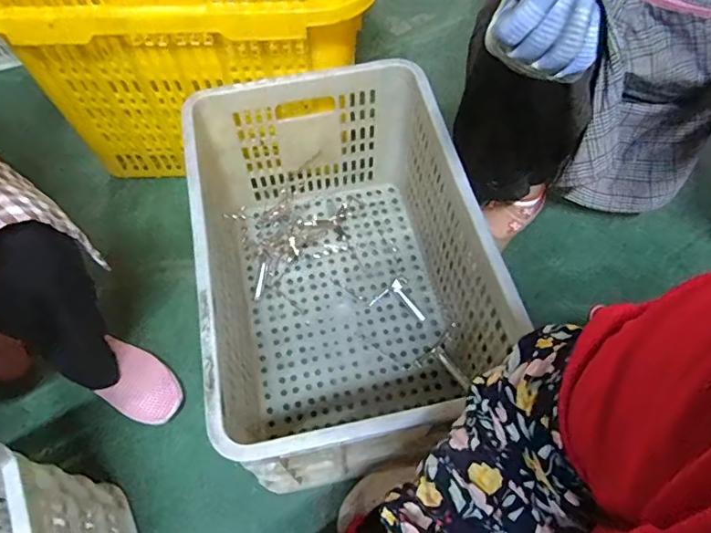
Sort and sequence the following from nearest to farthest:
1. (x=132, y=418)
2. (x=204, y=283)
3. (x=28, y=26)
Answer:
(x=204, y=283)
(x=28, y=26)
(x=132, y=418)

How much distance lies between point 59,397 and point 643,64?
99.6cm

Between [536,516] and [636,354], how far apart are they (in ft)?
0.450

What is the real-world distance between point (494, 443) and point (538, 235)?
2.288 ft

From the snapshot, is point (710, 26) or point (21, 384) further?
point (21, 384)

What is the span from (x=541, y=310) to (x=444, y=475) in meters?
0.650

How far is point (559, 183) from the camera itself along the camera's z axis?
2.597ft

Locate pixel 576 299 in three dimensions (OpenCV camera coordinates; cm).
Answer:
(39.1, 5.9, 93.0)

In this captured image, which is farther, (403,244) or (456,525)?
(403,244)

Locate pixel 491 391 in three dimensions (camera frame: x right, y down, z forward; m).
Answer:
(0.093, 0.085, 0.358)

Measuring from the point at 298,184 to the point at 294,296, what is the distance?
0.705ft

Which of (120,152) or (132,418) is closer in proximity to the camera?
(132,418)

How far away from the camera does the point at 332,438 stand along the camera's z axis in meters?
0.519

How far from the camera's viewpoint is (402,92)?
81.6 cm

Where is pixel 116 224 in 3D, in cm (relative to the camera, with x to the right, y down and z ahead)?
(-45.5, -8.1, 98.4)

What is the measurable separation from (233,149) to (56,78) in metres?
0.282

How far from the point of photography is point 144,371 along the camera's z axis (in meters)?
0.813

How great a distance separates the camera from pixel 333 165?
941 millimetres

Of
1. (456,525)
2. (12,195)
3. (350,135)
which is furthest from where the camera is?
(350,135)

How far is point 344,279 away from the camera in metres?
0.904

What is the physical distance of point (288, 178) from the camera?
943mm

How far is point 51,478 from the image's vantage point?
0.584 metres

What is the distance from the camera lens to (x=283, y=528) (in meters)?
0.734
